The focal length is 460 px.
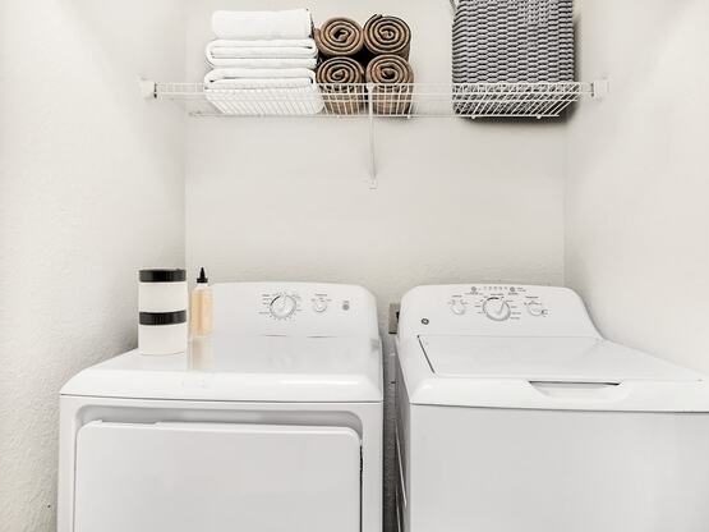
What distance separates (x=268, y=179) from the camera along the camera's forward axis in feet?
6.06

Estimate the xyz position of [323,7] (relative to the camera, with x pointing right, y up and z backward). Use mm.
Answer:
(-117, 1007, -1816)

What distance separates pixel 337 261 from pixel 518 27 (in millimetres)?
1026

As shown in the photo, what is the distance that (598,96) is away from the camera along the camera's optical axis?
146cm

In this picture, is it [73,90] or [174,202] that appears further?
[174,202]

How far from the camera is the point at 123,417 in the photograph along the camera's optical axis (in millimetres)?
993

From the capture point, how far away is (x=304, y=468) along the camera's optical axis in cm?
90

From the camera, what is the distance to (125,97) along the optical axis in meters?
1.42

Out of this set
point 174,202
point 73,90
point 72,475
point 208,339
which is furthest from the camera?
point 174,202

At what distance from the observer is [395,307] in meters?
1.78

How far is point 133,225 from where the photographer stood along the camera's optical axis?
1473 millimetres

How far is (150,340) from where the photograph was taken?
1.21 m

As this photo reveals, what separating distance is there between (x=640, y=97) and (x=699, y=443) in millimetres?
888

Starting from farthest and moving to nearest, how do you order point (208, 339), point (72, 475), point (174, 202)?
1. point (174, 202)
2. point (208, 339)
3. point (72, 475)

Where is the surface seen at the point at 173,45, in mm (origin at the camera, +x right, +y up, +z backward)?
(-663, 809, -1738)

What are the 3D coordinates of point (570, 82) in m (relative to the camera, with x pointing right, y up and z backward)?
(0.71, 0.60, -1.49)

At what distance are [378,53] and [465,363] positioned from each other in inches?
42.5

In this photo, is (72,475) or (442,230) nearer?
(72,475)

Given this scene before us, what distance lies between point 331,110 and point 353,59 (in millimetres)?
269

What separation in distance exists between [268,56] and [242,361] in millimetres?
961

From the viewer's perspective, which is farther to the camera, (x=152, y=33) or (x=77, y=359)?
(x=152, y=33)

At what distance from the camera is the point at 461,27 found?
5.11ft

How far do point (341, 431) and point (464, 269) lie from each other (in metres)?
1.05
